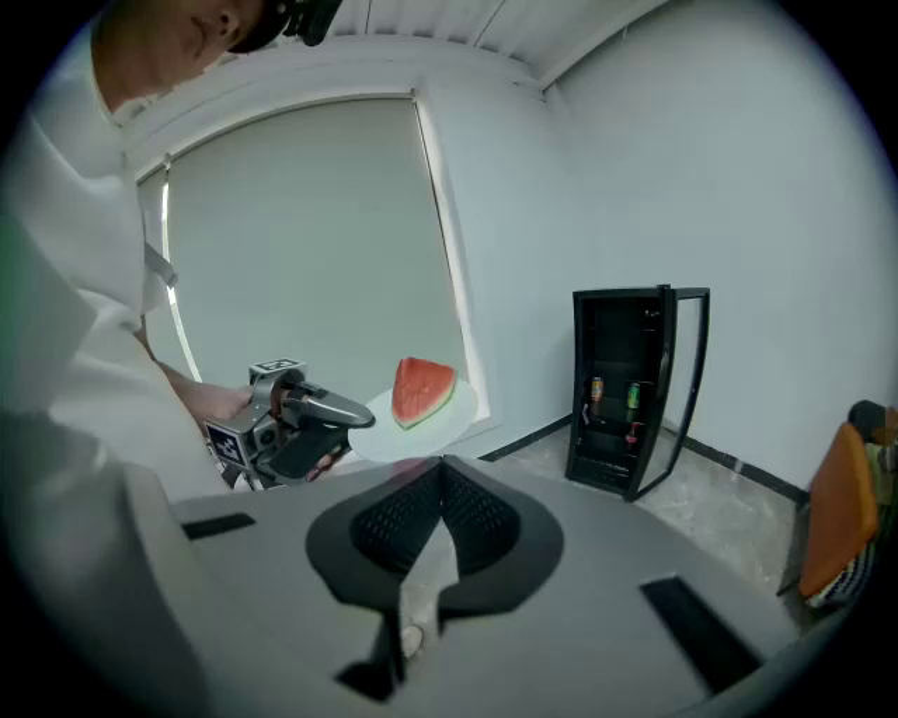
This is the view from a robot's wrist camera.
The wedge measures 6.1 centimetres across.
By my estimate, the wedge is 22.6 centimetres from the camera.
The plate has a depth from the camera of 21.3 centimetres.
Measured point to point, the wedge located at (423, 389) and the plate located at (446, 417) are 4.0 centimetres apart.
